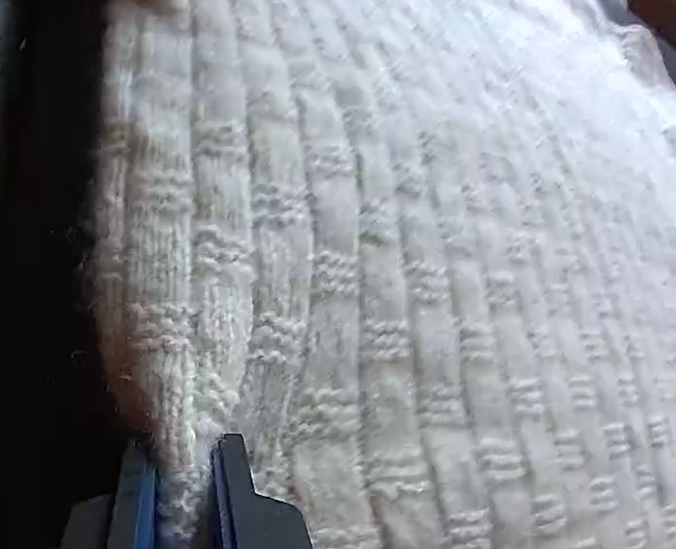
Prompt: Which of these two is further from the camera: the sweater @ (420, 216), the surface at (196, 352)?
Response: the sweater @ (420, 216)

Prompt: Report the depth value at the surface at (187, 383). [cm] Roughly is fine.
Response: 13 centimetres

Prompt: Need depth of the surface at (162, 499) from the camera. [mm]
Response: 107 millimetres

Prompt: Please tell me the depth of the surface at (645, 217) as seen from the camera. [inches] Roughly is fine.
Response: 12 inches

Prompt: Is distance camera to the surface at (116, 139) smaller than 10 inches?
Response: yes

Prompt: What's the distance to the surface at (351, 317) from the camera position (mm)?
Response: 163 millimetres

